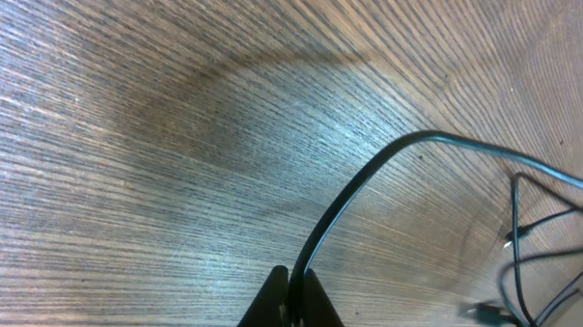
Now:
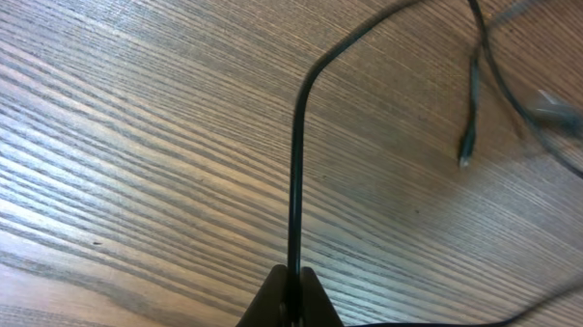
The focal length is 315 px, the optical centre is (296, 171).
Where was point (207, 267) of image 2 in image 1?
out of view
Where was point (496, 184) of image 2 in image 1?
[428, 272]
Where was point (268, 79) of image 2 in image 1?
[199, 233]
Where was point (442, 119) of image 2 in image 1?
[398, 232]
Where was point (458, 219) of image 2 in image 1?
[390, 307]
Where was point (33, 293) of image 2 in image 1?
out of view
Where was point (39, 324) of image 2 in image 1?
out of view
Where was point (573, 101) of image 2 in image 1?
[501, 195]
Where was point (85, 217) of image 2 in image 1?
out of view
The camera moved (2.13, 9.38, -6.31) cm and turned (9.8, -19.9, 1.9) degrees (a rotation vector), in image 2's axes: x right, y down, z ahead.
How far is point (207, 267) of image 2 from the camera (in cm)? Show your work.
Match in image 1: out of view, so can't triangulate
Depth by eye ≈ 20.7 cm
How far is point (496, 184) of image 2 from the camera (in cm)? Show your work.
Match in image 1: (428, 272)
Lens distortion: small
Corrected for the turn = (428, 272) rotated by (-9.8, 19.9, -1.9) degrees = (614, 366)
Disparity in y = 366 - 184 = 182 px
Pixels from centre = 366 - 171 = 195 px
Depth = (focal length * move down - pixels from centre * move ahead) / disparity = (315 * 9.38 - 195 * (-6.31)) / 182 = (2954.7 - (-1230.45)) / 182 = 4185.15 / 182 = 23.0 cm
